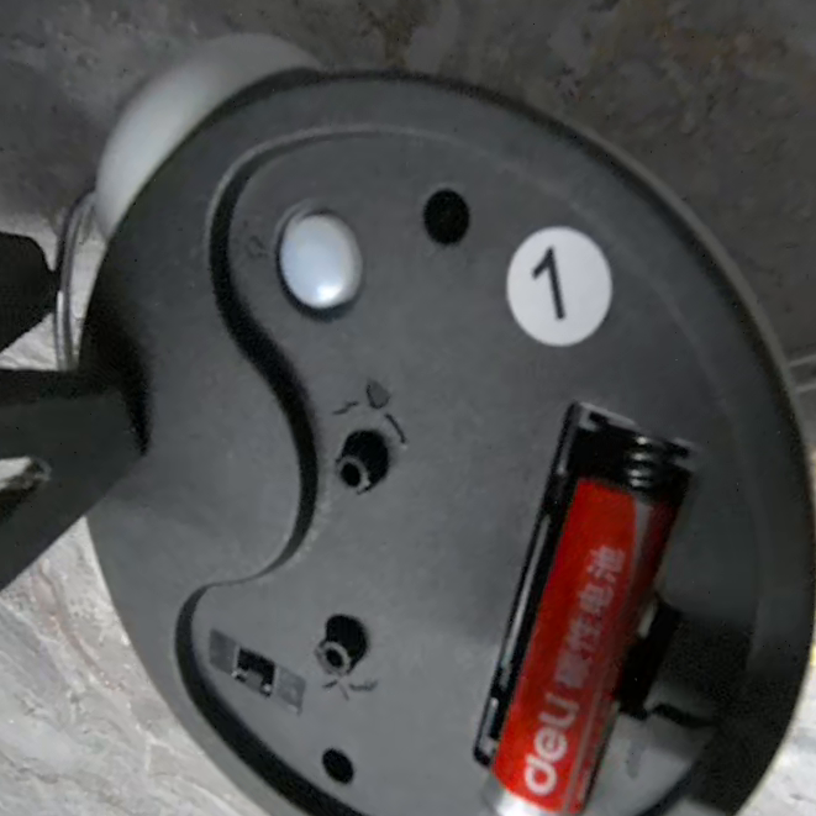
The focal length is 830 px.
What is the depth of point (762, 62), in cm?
12.8
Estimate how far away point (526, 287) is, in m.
0.100
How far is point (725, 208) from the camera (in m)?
0.136
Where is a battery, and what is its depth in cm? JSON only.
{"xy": [626, 480], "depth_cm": 10.1}
